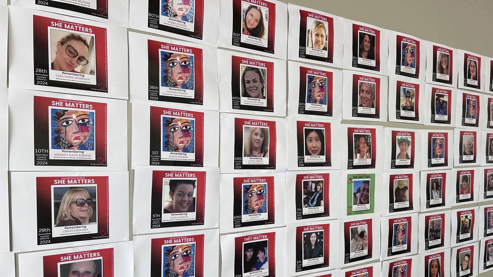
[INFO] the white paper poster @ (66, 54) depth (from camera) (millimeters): 1066
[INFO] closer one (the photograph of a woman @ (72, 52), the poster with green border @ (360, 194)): photograph of a woman
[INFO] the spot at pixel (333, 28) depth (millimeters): 1504
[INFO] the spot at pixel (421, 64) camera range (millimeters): 1777
